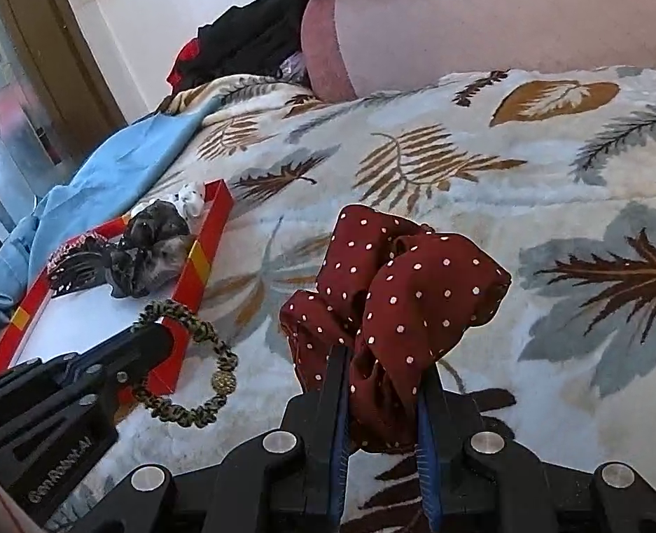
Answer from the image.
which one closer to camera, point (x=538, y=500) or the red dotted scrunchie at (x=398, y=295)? Pretty sure it's point (x=538, y=500).
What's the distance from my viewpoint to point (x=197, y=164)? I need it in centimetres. I'd estimate 62.4 centimetres.
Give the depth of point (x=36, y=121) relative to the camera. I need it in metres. That's 1.040 metres.
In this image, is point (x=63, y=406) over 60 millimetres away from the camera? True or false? True.
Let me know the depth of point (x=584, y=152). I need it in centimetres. I'd estimate 30.5 centimetres.
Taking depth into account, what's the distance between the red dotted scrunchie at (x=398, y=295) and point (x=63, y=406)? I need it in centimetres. approx 13.1 centimetres
